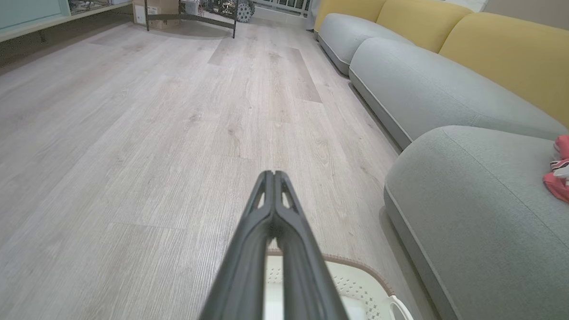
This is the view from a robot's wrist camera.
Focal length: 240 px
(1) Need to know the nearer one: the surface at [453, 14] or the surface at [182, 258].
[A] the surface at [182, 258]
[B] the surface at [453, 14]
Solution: A
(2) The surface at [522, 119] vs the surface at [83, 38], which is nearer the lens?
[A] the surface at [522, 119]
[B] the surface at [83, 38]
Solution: A
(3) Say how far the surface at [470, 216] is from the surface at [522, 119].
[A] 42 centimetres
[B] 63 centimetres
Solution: B
